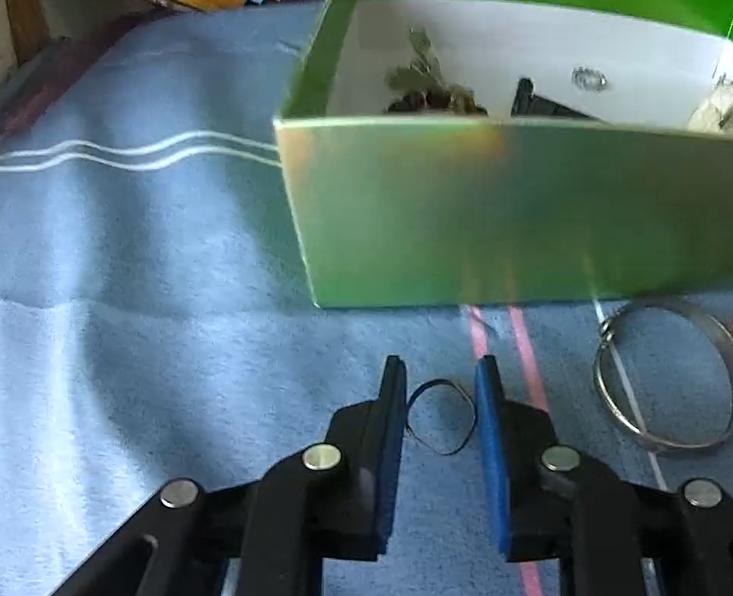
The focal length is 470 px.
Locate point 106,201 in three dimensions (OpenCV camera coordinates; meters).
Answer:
(-0.128, -0.042, 0.200)

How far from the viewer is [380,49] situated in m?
0.25

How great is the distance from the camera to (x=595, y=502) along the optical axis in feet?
0.20

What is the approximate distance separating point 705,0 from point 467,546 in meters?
0.35

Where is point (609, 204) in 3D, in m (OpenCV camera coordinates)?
(0.066, -0.025, 0.114)

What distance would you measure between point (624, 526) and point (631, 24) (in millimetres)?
312

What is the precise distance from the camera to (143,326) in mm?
158

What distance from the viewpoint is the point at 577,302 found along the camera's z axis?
0.501 feet

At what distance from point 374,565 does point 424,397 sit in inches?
2.08

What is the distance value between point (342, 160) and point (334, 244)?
30 millimetres

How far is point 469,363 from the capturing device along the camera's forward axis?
14.4 centimetres

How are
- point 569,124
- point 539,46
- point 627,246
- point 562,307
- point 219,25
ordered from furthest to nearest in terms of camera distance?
point 219,25 > point 539,46 > point 562,307 > point 627,246 > point 569,124

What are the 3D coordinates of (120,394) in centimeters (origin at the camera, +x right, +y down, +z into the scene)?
(-8.3, 3.3, 14.0)

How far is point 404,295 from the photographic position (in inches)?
5.92

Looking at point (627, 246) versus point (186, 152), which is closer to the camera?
point (627, 246)

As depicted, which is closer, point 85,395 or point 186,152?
point 85,395

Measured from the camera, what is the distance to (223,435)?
0.13 m

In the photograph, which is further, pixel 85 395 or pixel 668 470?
pixel 85 395

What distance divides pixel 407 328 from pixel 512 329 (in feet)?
0.11

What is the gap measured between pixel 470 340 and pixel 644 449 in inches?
2.61

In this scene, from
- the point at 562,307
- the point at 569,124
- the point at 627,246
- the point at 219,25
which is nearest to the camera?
the point at 569,124

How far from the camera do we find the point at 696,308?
0.463 ft

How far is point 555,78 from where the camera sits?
24.5 centimetres
